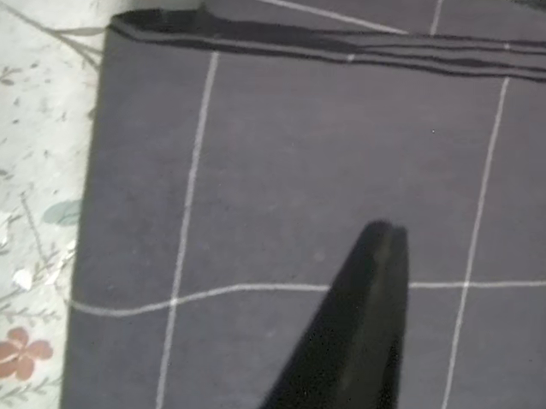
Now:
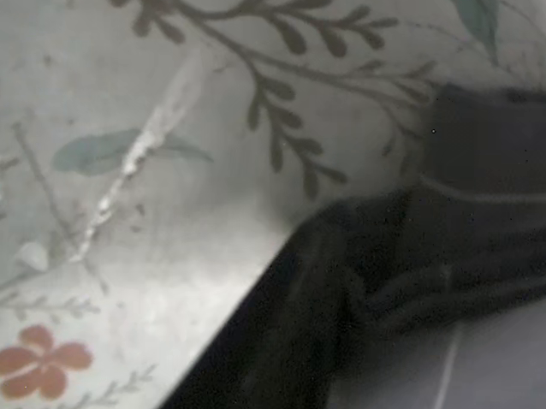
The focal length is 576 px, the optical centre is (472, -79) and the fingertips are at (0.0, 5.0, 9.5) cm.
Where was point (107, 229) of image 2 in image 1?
[71, 262]
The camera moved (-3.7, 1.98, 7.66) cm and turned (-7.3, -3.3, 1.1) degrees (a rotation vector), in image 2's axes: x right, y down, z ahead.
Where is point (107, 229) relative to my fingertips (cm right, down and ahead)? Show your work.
In image 1: (71, 262)
Lens distortion: small, but non-square pixels can throw off triangulation
Depth: about 10.1 cm
Right of the camera: about -6.4 cm
Down from the camera: about 5.1 cm
Offset = (right, down, depth) - fingertips = (-6.4, 5.1, 10.1) - (0.0, 5.0, 9.5) = (-6.4, 0.1, 0.6) cm
Between the fingers? no
